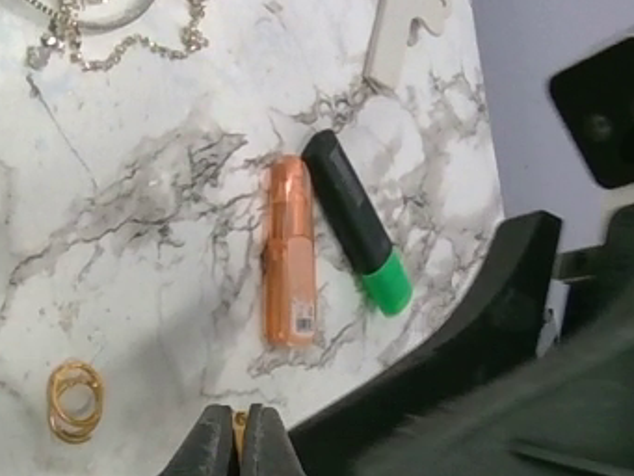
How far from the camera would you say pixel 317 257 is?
15.55 inches

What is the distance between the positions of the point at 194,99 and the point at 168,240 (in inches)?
2.33

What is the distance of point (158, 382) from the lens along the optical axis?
0.296m

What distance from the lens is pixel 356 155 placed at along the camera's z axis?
0.434 meters

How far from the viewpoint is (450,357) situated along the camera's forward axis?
21.0 cm

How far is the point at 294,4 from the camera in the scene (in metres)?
0.391

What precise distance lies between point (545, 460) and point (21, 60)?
19.8cm

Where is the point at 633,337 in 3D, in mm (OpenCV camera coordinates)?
(62, 20, 159)

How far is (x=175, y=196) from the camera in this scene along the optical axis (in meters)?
0.312

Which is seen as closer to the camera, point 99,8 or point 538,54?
point 99,8

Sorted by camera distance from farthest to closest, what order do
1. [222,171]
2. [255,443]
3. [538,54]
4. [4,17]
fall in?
[538,54] → [222,171] → [4,17] → [255,443]

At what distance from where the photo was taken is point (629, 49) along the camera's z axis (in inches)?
9.21

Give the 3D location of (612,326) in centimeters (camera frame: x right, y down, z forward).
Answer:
(6.0, 1.8, 16.4)

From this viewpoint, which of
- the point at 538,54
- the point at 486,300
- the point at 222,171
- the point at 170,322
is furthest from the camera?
the point at 538,54

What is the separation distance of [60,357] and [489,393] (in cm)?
15.7

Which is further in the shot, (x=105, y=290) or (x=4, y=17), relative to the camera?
(x=105, y=290)

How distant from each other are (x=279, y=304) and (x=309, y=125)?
9.4 cm

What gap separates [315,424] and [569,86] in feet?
0.438

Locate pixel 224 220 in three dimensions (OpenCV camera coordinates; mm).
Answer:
(-39, -7, 336)

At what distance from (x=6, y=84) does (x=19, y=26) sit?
0.020 m

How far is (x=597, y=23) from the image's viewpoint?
0.585 m

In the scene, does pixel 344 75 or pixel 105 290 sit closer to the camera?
pixel 105 290

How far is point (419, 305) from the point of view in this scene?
48.7 cm
